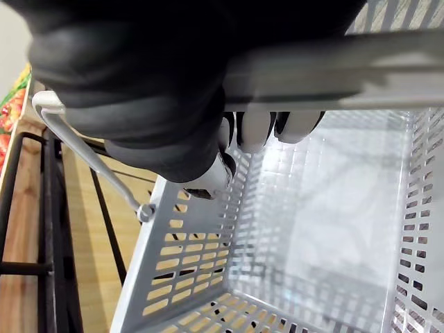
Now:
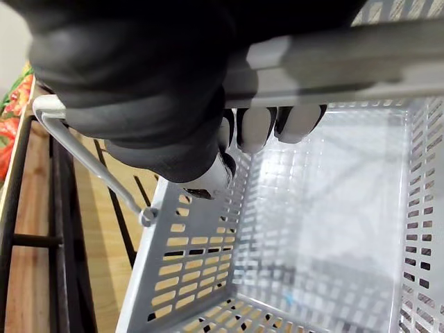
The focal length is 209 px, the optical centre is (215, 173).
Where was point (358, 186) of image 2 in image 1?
[351, 211]
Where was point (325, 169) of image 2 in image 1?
[318, 193]
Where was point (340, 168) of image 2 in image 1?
[333, 192]
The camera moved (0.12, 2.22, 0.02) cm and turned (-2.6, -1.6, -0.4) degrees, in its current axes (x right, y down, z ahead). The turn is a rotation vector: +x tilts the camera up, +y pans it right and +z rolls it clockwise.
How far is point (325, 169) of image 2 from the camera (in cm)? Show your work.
Same point in image 1: (318, 193)
Lens distortion: small
Without the rotation = (318, 193) rotated by (2.6, 1.6, 0.4) degrees = (325, 184)
Disparity in y = 184 - 169 = 15 px
Pixels from centre = 184 - 173 = 11 px
Depth = (focal length * move down - pixels from centre * move ahead) / disparity = (209 * 2.22 - 11 * 0.02) / 15 = (463.98 - 0.22) / 15 = 463.76 / 15 = 30.9 cm
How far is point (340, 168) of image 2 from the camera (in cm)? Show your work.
Same point in image 1: (333, 192)
Lens distortion: small
Without the rotation = (333, 192) rotated by (2.6, 1.6, 0.4) degrees = (340, 184)
Disparity in y = 184 - 168 = 16 px
Pixels from centre = 184 - 173 = 11 px
Depth = (focal length * move down - pixels from centre * move ahead) / disparity = (209 * 2.22 - 11 * 0.02) / 16 = (463.98 - 0.22) / 16 = 463.76 / 16 = 29.0 cm
